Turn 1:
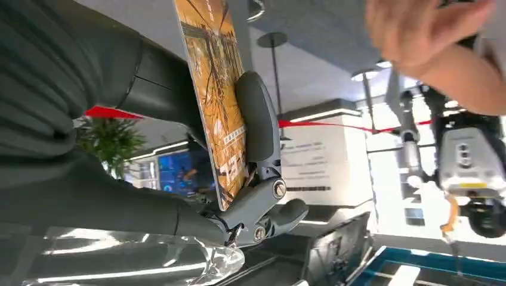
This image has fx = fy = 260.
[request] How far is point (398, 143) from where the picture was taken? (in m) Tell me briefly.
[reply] Looking through the camera, point (398, 143) is about 6.08 m away.
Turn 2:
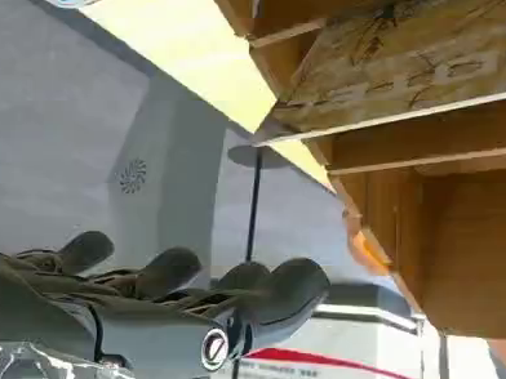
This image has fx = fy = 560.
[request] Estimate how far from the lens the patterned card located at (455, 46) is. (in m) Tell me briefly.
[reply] In this image, the depth of the patterned card located at (455, 46) is roughly 0.10 m.
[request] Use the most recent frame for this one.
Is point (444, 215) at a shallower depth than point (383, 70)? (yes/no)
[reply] no
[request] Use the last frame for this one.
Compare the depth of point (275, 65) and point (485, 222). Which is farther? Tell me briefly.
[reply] Of point (275, 65) and point (485, 222), the one sitting further away is point (485, 222).
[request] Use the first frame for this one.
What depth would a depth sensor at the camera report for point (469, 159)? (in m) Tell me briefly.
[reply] Measured from the camera, point (469, 159) is 1.42 m away.
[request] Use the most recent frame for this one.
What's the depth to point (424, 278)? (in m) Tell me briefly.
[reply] Relative to the camera, point (424, 278) sits at a depth of 0.24 m.
